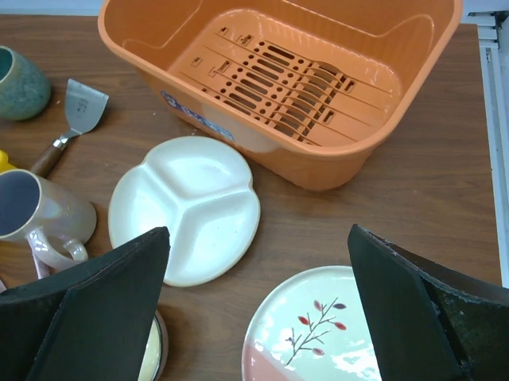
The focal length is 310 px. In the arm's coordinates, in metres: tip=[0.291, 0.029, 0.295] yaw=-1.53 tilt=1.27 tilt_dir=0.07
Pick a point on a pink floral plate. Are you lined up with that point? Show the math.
Pink floral plate: pixel (308, 333)
Going straight down, the gripper lands at: (283, 285)
Gap right in the image ≈ 0.026 m
Gap up in the image ≈ -0.051 m
Image right, in the arm's axes = (cos(yaw), sin(yaw)) = (cos(-1.53), sin(-1.53)) = (0.041, -0.999)
Image up, in the arm's axes = (-sin(yaw), cos(yaw)) = (0.999, 0.041)
Move = gap right × image right + gap up × image up = 0.026 × (0.041, -0.999) + (-0.051) × (0.999, 0.041) = (-0.050, -0.028) m
Target = tip + move = (0.291, 0.029) + (-0.050, -0.028) = (0.241, 0.001) m
Distance to move = √((-0.050)² + (-0.028)²) = 0.057 m
Lined up (within 0.02 m)? 0.057 ≥ 0.02, so no
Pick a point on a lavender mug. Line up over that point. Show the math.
Lavender mug: pixel (41, 213)
Going straight down, the gripper lands at: (283, 285)
Gap right in the image ≈ -0.276 m
Gap up in the image ≈ 0.078 m
Image right, in the arm's axes = (cos(yaw), sin(yaw)) = (cos(-1.53), sin(-1.53)) = (0.041, -0.999)
Image up, in the arm's axes = (-sin(yaw), cos(yaw)) = (0.999, 0.041)
Move = gap right × image right + gap up × image up = -0.276 × (0.041, -0.999) + 0.078 × (0.999, 0.041) = (0.067, 0.279) m
Target = tip + move = (0.291, 0.029) + (0.067, 0.279) = (0.358, 0.308) m
Distance to move = √(0.067² + 0.279²) = 0.287 m
Lined up before the move (within 0.02 m)? 0.287 ≥ 0.02, so no
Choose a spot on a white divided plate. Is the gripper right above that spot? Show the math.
White divided plate: pixel (189, 186)
Going straight down, the gripper lands at: (283, 285)
Gap right in the image ≈ -0.131 m
Gap up in the image ≈ 0.143 m
Image right, in the arm's axes = (cos(yaw), sin(yaw)) = (cos(-1.53), sin(-1.53)) = (0.041, -0.999)
Image up, in the arm's axes = (-sin(yaw), cos(yaw)) = (0.999, 0.041)
Move = gap right × image right + gap up × image up = -0.131 × (0.041, -0.999) + 0.143 × (0.999, 0.041) = (0.137, 0.137) m
Target = tip + move = (0.291, 0.029) + (0.137, 0.137) = (0.428, 0.166) m
Distance to move = √(0.137² + 0.137²) = 0.194 m
Lined up (within 0.02 m)? 0.194 ≥ 0.02, so no
